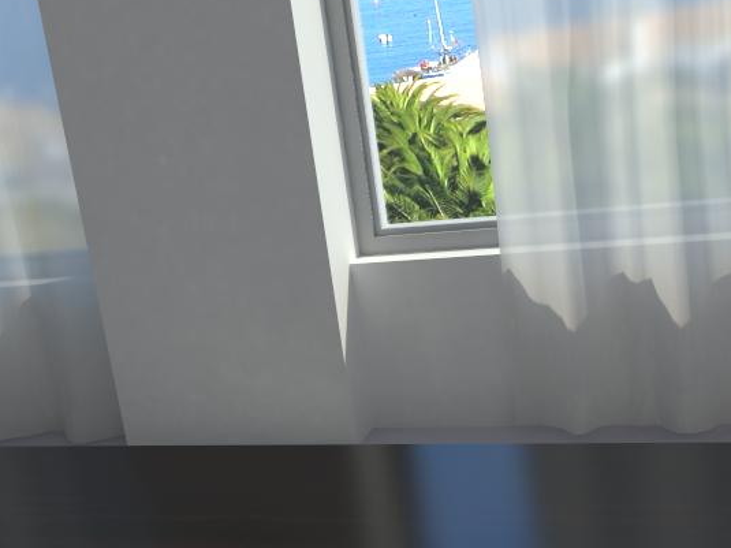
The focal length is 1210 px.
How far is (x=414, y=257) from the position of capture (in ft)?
11.2

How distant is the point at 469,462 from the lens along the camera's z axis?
1001 mm

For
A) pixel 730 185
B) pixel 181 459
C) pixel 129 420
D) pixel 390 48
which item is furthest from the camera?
pixel 129 420

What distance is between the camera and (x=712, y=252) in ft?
10.1

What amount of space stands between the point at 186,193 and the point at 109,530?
8.16 ft

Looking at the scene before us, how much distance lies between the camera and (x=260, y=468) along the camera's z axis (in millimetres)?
1050

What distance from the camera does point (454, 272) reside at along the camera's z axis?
3.37 m

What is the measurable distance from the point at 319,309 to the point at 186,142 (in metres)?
0.59

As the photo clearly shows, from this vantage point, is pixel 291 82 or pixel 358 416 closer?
pixel 291 82

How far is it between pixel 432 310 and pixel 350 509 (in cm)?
248

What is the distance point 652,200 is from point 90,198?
5.14ft

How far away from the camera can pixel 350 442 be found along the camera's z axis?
11.3 feet

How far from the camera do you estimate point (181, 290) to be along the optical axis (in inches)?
137

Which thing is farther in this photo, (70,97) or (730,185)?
(70,97)

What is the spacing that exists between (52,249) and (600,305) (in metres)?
1.62

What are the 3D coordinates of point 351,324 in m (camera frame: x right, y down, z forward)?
(-0.04, 0.14, 3.45)

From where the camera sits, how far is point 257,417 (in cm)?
351

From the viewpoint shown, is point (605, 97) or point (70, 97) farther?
point (70, 97)

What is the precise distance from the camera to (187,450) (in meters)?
1.12

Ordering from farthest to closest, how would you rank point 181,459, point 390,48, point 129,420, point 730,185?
1. point 129,420
2. point 390,48
3. point 730,185
4. point 181,459

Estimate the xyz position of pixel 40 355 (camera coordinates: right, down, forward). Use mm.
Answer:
(-1047, 264, 3845)

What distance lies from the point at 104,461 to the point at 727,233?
2273 mm

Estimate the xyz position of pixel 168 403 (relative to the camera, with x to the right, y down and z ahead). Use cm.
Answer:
(-59, 39, 359)
